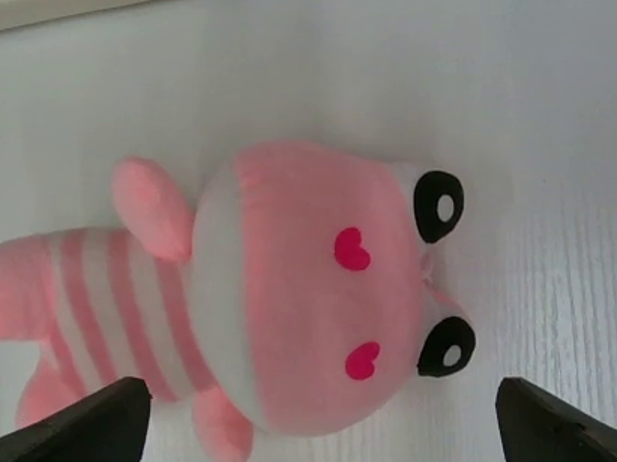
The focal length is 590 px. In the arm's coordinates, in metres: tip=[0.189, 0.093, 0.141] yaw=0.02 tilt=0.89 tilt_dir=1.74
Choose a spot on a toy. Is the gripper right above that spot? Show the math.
Toy: pixel (281, 306)
Going straight down, the gripper lands at: (353, 365)
Gap right in the picture ~ -0.024 m
Gap up in the picture ~ 0.020 m
Picture right, in the arm's axes = (cos(yaw), sin(yaw)) = (cos(0.02), sin(0.02)) = (1.000, 0.020)
Picture up, in the arm's axes = (-sin(yaw), cos(yaw)) = (-0.020, 1.000)
Move = gap right * picture right + gap up * picture up = -0.024 * (1.000, 0.020) + 0.020 * (-0.020, 1.000) = (-0.024, 0.020) m
Goal = tip + move = (0.189, 0.093) + (-0.024, 0.020) = (0.165, 0.113) m
Length of the move = sqrt((-0.024)**2 + 0.020**2) = 0.031 m
Lined up (within 0.02 m)? 0.031 >= 0.02, so no
